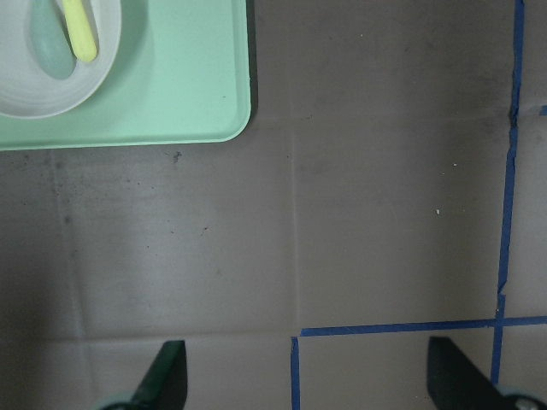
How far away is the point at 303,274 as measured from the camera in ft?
1.469

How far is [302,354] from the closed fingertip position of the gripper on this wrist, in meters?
0.331

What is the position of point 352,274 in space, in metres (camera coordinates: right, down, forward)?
(0.088, 0.077, 0.449)

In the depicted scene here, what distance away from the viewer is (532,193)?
433 mm

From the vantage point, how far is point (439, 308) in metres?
0.461

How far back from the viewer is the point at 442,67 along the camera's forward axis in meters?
0.403

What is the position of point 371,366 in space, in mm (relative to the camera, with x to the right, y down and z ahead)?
(116, 192, 474)

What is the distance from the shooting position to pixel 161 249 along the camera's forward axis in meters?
0.437

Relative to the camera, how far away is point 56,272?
0.440 meters

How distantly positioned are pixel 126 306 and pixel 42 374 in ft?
0.448

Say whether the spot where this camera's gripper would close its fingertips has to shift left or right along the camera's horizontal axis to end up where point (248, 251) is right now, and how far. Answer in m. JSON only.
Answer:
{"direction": "left", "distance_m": 0.041}

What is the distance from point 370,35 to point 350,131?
95 mm

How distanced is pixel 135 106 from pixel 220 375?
32.1cm

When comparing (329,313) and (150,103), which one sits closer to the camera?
(150,103)

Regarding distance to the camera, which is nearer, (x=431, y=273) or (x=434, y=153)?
(x=434, y=153)

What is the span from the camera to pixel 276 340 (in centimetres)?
46.4

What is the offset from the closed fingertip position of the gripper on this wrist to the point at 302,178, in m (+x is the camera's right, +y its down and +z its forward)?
(0.017, -0.087, 0.264)

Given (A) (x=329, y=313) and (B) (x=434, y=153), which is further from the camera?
(A) (x=329, y=313)

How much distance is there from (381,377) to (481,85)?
0.348 metres

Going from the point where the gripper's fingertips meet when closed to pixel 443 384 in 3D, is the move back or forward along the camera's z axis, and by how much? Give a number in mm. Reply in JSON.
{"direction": "back", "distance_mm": 28}

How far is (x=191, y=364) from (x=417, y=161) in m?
0.347

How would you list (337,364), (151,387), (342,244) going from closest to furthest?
(151,387)
(342,244)
(337,364)

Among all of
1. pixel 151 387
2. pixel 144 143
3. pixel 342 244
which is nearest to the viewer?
pixel 151 387

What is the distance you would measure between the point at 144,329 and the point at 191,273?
8.8 centimetres

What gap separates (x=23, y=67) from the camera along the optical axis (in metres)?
0.394

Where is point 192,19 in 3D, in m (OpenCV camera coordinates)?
(-0.081, -0.184, 0.389)

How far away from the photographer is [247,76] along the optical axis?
0.398 meters
